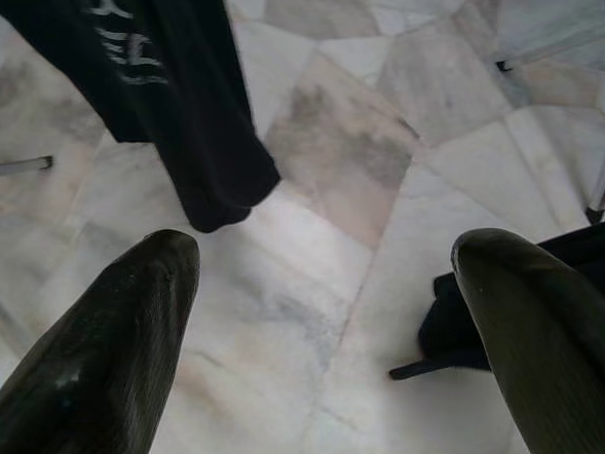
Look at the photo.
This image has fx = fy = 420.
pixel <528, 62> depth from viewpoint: 99.1 cm
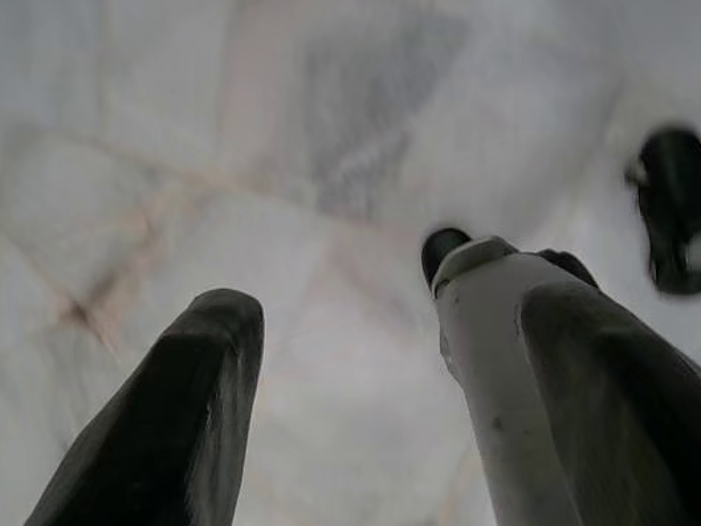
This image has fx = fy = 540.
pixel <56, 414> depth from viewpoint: 73.9 cm
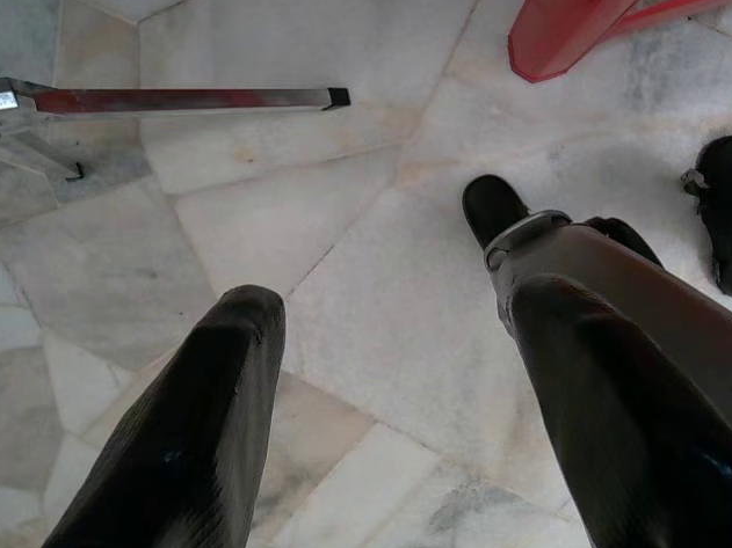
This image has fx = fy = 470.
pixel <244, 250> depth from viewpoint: 67.6 cm
